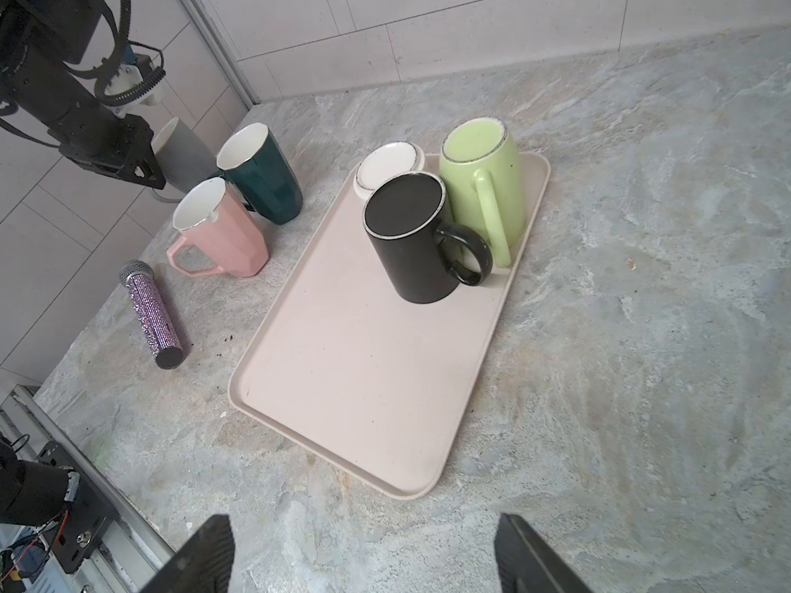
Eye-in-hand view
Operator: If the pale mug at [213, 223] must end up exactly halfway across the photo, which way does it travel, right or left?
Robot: Right.
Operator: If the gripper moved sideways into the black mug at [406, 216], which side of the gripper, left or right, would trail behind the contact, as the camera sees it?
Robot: Left.
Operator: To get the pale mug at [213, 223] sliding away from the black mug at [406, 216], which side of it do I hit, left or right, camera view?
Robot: Right.
